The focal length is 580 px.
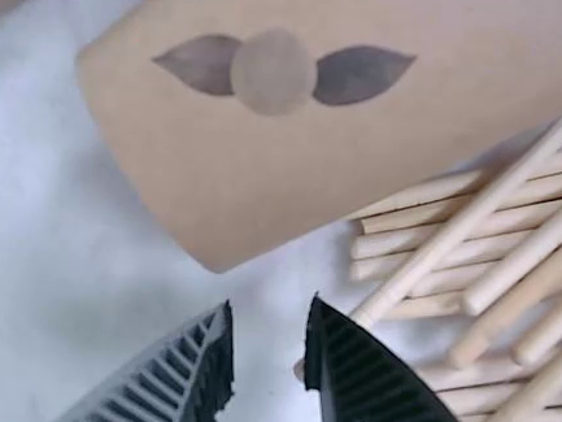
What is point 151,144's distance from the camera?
0.102 metres

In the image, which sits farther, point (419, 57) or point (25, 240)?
point (25, 240)

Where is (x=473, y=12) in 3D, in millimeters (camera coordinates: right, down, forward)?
(30, -31, 93)

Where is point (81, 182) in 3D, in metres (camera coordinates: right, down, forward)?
(-0.051, -0.007, 0.148)

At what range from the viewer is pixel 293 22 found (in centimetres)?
9.7

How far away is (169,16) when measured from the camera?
102 mm

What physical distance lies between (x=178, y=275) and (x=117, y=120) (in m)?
0.051

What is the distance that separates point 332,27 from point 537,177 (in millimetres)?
73

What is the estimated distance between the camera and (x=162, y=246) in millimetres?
144

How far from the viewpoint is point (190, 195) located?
0.105 m

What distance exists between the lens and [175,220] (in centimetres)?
10.7

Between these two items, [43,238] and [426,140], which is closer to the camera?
[426,140]

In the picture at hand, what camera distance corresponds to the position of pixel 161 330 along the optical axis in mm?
141

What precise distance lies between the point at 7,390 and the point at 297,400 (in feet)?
0.229

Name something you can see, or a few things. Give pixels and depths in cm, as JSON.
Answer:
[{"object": "chopsticks", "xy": [526, 290], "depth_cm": 13.7}]

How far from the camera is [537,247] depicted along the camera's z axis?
0.138 metres
